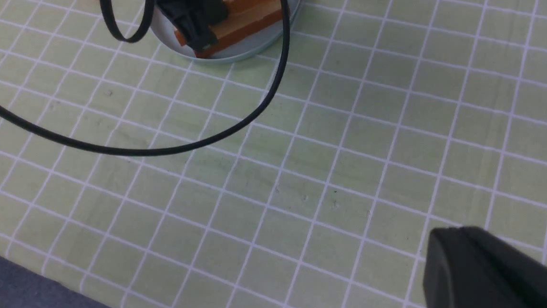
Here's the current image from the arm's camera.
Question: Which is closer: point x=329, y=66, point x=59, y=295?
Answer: Point x=329, y=66.

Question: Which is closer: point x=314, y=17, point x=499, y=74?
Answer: Point x=499, y=74.

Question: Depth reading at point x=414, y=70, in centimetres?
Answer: Approximately 43.7 centimeters.

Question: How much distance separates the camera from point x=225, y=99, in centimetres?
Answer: Approximately 46.8 centimeters.

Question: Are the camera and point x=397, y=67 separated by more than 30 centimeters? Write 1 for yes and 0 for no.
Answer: 1

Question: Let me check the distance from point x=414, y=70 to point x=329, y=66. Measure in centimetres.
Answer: Approximately 8.7 centimeters.

